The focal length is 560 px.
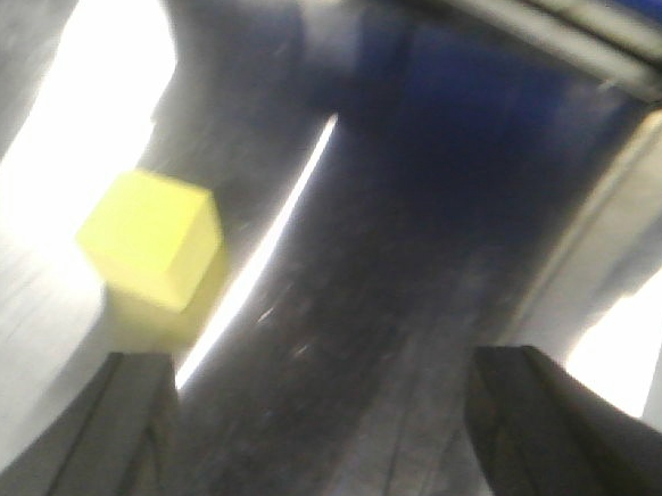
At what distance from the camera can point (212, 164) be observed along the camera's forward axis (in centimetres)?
41.1

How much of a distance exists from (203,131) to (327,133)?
0.308 ft

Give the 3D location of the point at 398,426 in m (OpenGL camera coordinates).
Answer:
(0.039, -0.102, -0.327)

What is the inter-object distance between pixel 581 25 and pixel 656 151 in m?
0.13

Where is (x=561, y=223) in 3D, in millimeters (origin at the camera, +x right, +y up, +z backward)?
(163, 17, -406)

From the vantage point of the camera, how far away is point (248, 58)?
18.34 inches

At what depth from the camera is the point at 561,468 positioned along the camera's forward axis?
0.08 m

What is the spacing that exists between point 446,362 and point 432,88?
0.23 meters

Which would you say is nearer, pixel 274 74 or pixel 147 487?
pixel 147 487

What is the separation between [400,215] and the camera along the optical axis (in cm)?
40.1

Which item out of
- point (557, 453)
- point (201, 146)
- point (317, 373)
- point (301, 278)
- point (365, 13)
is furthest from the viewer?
point (365, 13)

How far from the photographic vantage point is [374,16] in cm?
50.3

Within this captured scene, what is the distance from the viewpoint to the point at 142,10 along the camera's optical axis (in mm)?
482

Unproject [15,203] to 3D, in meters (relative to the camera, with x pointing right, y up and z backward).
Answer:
(-0.213, 0.030, -0.381)

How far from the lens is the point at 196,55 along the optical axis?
0.46 metres

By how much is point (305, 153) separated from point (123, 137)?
13.5cm

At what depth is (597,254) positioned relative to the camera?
395 mm

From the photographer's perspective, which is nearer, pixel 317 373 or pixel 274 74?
pixel 317 373

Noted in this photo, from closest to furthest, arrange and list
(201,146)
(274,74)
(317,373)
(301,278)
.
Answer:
(317,373) → (301,278) → (201,146) → (274,74)

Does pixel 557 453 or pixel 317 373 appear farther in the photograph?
pixel 317 373

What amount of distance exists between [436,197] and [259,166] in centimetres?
13.1

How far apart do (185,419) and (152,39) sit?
0.32m

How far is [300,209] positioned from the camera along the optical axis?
0.40 metres
